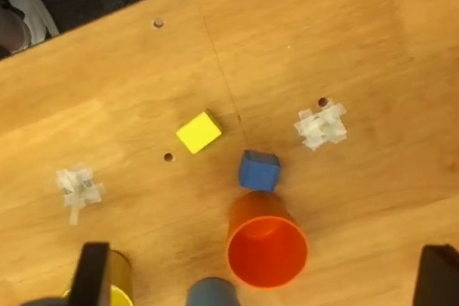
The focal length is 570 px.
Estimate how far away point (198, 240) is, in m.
0.62
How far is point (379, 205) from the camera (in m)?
0.59
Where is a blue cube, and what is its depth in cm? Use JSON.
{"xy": [261, 163], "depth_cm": 54.9}
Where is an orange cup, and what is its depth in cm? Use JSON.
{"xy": [267, 243], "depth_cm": 60.5}
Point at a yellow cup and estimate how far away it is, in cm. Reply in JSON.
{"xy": [122, 305], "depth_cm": 63.1}
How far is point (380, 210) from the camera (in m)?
0.59
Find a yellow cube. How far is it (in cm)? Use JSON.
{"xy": [202, 130], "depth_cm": 54.1}
